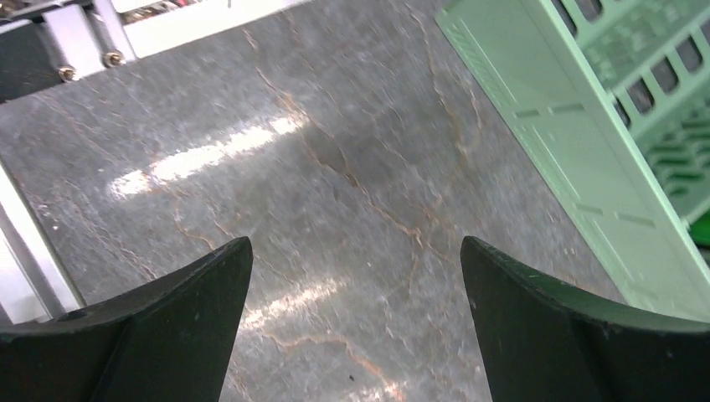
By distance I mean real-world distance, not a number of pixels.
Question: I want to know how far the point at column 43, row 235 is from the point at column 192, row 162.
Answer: Roughly 10.0 centimeters

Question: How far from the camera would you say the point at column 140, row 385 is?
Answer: Roughly 7.4 centimeters

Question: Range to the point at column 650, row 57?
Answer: Roughly 16.8 centimeters

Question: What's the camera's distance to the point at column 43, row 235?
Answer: Roughly 22.0 centimeters

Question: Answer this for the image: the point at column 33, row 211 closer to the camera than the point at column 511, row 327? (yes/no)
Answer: No

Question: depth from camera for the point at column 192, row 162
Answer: Roughly 22.7 centimeters

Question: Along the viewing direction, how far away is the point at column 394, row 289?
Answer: Roughly 26.2 centimeters

